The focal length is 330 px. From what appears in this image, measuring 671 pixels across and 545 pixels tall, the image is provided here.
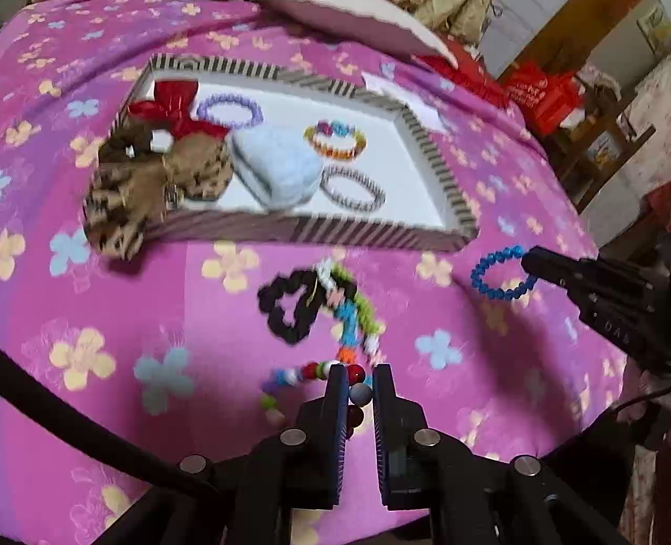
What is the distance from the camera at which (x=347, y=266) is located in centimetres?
25.7

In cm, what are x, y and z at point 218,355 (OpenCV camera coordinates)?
(-7.1, 4.9, 18.2)

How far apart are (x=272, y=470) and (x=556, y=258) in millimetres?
243

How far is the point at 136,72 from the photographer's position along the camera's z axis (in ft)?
0.931

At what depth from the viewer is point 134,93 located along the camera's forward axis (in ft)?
0.735

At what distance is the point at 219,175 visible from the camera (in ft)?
0.763

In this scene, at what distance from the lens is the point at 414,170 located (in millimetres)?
374

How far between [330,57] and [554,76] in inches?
48.66

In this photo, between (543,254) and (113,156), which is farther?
(543,254)

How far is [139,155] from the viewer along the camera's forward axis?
7.37 inches

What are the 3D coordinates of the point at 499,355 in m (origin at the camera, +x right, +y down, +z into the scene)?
(0.157, 0.079, 0.275)

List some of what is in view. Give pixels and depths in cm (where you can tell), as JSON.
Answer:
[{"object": "leopard-print bow", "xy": [150, 185], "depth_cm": 16.3}, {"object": "black scrunchie", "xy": [291, 306], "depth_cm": 21.8}, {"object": "grey woven bracelet", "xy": [354, 190]}, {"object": "big-bead bracelet", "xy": [309, 374]}, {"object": "blue bead bracelet", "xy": [498, 275]}, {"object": "striped tray", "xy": [340, 235], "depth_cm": 24.8}]

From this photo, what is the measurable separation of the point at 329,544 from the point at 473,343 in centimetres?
20.7

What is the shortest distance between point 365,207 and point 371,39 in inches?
19.17

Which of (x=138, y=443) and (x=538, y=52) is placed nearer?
(x=138, y=443)

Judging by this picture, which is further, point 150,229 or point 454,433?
point 454,433

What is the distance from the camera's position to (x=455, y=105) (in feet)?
2.016

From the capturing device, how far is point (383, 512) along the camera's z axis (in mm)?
164
